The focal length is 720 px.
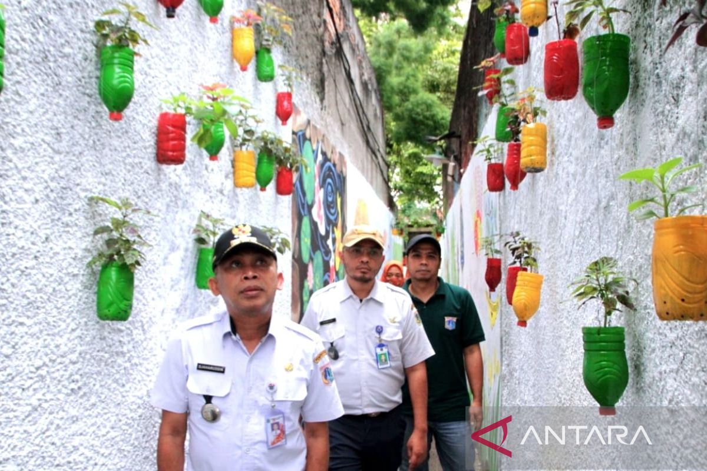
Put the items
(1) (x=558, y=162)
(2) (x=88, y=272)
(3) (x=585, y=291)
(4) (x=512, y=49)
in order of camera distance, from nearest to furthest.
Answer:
(3) (x=585, y=291) < (2) (x=88, y=272) < (1) (x=558, y=162) < (4) (x=512, y=49)

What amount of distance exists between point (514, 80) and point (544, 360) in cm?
213

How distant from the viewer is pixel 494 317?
6.11 meters

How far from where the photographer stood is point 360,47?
1205 centimetres

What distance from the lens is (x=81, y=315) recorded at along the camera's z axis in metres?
2.57

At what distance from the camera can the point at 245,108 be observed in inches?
168

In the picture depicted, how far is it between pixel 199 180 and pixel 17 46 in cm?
168

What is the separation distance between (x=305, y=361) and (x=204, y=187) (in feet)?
6.11

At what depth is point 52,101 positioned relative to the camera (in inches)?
95.5

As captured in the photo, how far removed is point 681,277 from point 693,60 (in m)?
0.58

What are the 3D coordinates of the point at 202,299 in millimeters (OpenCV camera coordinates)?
(-819, 351, 3912)

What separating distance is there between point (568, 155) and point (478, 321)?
1395mm

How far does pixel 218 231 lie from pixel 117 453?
1.51 meters

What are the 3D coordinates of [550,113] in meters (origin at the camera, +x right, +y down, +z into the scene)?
(0.98, -0.60, 3.57)

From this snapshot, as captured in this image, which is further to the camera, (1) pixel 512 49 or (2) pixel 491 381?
(2) pixel 491 381

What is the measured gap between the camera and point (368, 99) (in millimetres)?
13367

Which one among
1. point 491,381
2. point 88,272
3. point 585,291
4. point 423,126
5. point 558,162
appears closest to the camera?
point 585,291

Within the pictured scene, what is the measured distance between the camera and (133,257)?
2.67 m

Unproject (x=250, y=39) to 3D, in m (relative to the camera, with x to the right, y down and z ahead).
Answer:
(-0.66, -1.26, 4.61)

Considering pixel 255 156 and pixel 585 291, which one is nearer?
pixel 585 291

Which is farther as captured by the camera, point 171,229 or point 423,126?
point 423,126

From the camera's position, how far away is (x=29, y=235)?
7.52 ft

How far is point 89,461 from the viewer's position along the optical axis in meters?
2.62
